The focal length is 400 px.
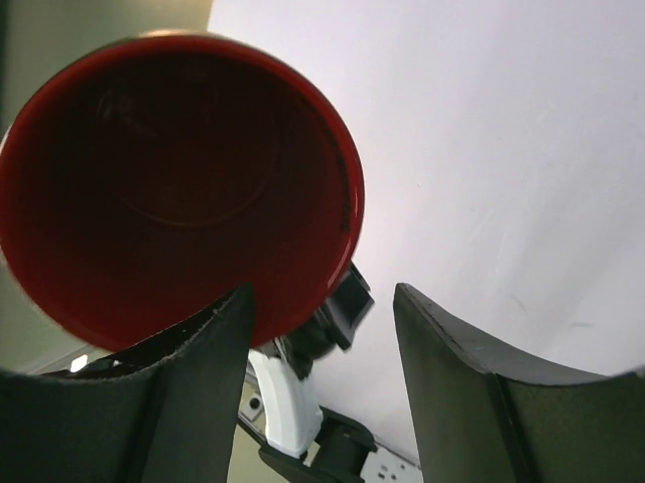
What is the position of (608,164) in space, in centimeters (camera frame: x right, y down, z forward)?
(40.4, -11.1, 55.4)

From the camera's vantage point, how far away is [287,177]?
0.19 meters

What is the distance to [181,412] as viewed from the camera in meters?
0.08

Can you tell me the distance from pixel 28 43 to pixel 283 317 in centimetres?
133.0

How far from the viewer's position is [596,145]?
0.56 meters

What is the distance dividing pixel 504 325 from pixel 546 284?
3.79 inches

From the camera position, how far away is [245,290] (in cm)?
13.3

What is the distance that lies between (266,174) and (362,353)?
0.64 meters

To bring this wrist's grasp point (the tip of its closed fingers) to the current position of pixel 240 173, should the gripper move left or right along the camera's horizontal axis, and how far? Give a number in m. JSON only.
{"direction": "left", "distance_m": 0.040}

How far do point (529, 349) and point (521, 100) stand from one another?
0.40 m

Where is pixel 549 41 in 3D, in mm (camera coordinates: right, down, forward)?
(316, -281, 548)

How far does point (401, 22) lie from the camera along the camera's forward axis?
1.939 feet

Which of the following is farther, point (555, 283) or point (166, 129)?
point (555, 283)

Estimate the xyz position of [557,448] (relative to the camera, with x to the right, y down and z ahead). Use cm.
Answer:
(3.0, 2.6, 5.0)

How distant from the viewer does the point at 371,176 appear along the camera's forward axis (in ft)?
2.22

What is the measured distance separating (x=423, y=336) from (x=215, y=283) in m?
0.09

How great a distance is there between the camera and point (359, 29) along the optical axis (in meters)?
0.61

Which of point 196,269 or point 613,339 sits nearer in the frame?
point 196,269

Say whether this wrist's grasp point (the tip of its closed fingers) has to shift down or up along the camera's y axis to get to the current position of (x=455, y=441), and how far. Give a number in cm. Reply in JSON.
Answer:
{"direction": "down", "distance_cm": 2.4}

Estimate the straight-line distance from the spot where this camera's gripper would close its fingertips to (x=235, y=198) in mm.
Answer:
77

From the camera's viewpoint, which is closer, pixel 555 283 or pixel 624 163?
pixel 624 163

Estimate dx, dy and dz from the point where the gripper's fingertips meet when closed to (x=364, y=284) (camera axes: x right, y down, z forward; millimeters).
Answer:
(25, 8, 84)

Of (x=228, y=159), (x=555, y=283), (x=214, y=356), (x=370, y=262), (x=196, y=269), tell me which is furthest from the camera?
(x=370, y=262)

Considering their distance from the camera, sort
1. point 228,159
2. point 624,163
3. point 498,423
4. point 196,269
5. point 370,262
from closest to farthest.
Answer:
point 498,423, point 196,269, point 228,159, point 624,163, point 370,262

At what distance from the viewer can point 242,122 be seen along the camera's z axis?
0.18 metres

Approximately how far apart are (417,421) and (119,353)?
8.1 cm

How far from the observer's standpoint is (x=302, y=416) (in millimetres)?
425
